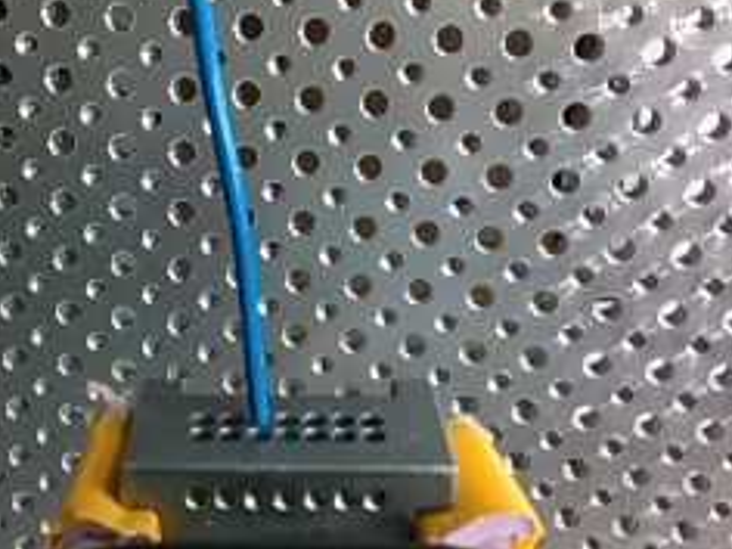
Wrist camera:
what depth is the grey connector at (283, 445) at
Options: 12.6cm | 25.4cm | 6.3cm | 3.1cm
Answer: 12.6cm
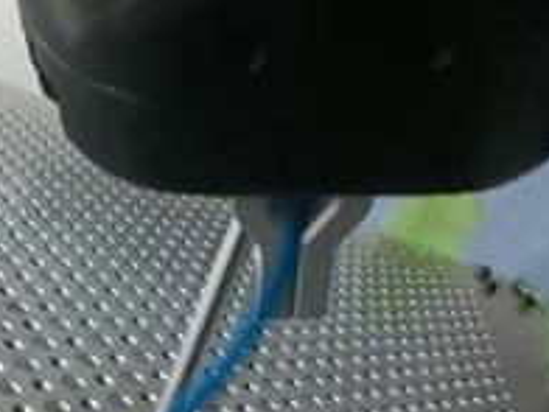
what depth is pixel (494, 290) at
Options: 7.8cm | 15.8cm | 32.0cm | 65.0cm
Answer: 65.0cm
